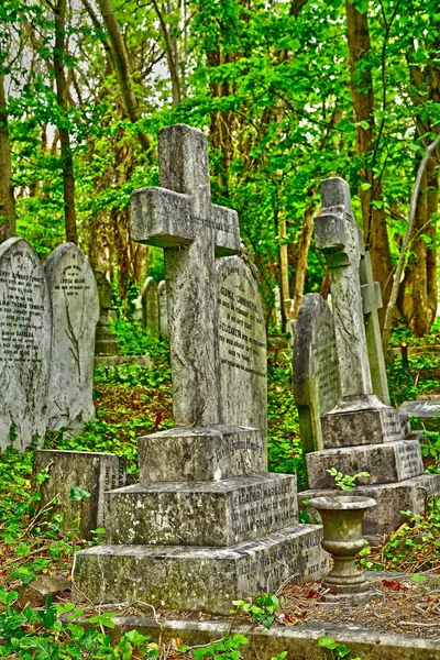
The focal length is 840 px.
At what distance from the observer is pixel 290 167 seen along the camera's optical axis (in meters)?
12.5

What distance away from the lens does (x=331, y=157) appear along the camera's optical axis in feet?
36.4

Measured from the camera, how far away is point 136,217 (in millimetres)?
4492

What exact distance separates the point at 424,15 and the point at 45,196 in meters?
14.0

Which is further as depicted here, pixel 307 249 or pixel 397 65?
pixel 307 249

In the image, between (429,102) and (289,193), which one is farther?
(289,193)

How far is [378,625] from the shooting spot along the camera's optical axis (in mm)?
3482

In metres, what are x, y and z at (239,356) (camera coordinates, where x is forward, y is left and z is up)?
(6.09, -0.14, -0.20)

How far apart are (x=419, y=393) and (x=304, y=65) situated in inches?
181

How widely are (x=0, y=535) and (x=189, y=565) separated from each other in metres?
1.91

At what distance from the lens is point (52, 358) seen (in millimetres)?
9797

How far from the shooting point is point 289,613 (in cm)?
376

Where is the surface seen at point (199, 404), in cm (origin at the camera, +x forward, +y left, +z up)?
(464, 11, -41)

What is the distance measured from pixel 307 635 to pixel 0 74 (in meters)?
9.66

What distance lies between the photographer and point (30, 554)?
513 cm

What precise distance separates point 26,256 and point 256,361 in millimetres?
3844

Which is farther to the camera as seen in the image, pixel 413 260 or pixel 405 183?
pixel 413 260

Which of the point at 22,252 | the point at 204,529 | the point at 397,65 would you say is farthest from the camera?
the point at 397,65

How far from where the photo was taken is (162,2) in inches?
652

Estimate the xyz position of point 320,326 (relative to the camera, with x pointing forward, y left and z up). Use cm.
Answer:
(768, -92, 4)

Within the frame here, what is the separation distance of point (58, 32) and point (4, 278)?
17.5 ft

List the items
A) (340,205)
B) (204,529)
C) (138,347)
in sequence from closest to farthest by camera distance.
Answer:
(204,529) < (340,205) < (138,347)

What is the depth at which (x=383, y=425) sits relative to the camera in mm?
6719
